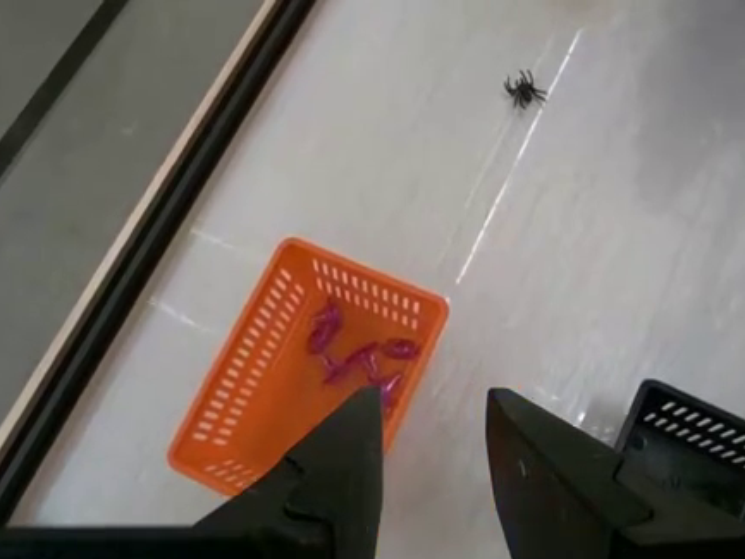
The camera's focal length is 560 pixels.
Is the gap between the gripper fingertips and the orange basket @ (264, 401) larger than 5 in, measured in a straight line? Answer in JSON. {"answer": true}
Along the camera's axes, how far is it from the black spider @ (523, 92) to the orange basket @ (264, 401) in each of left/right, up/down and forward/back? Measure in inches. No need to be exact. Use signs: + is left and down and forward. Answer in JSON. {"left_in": 7, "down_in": 9, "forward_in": -2}
